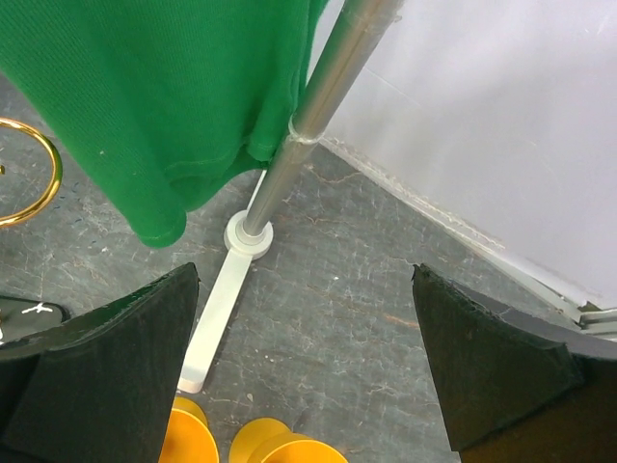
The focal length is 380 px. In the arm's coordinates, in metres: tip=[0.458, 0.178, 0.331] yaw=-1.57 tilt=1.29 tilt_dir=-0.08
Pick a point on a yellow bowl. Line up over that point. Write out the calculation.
Yellow bowl: at (178, 444)
Going straight down, the gripper lands at: (229, 348)
Gap right in the picture ≈ -0.044 m
Gap up in the picture ≈ -0.088 m
Picture right, in the arm's axes = (cos(yaw), sin(yaw)) = (cos(-1.57), sin(-1.57)) = (0.001, -1.000)
Picture up, in the arm's axes = (-sin(yaw), cos(yaw)) = (1.000, 0.001)
Move = gap right × picture right + gap up × picture up = -0.044 × (0.001, -1.000) + (-0.088) × (1.000, 0.001) = (-0.088, 0.044) m
Target = tip + move = (0.458, 0.178) + (-0.088, 0.044) = (0.370, 0.222) m
Length of the move = √((-0.088)² + 0.044²) = 0.098 m
Lined up already (within 0.02 m)? 0.098 ≥ 0.02, so no
